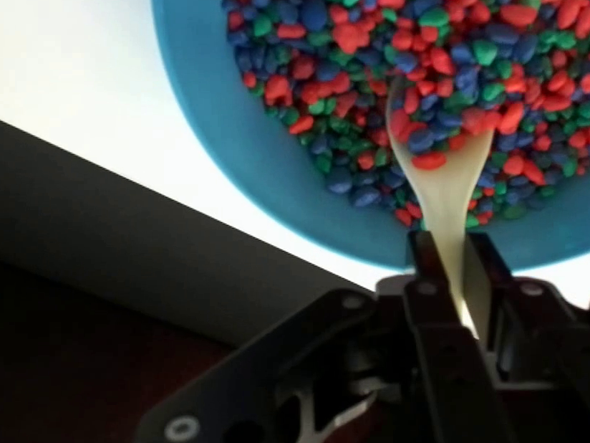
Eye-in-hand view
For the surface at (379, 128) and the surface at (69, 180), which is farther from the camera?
the surface at (69, 180)

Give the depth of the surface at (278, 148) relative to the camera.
approximately 18.7 cm

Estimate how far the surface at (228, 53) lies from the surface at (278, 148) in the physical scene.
approximately 3.7 cm

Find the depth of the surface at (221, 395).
approximately 9.4 cm

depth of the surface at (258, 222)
approximately 28.5 cm

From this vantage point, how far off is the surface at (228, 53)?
approximately 16.6 cm

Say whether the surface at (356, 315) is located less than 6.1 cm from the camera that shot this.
no

